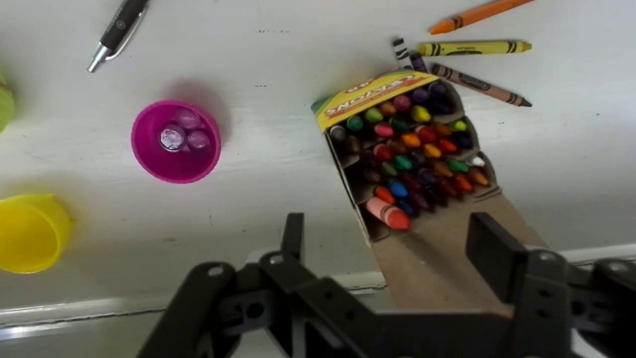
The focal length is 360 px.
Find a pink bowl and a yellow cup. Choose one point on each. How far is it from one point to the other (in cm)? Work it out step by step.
Pink bowl: pixel (184, 167), depth ≈ 27.1 cm
Yellow cup: pixel (34, 218), depth ≈ 28.6 cm
Offset across the image ≈ 13.0 cm
Depth offset = 28.6 - 27.1 = 1.5 cm
Straight-line distance = √(offset across the image² + depth offset²) = √(13.0² + 1.5²) = 13.1 cm
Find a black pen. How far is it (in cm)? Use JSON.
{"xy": [122, 26], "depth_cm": 24.3}
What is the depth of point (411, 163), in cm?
19.5
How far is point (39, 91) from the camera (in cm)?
26.1
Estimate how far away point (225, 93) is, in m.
0.274
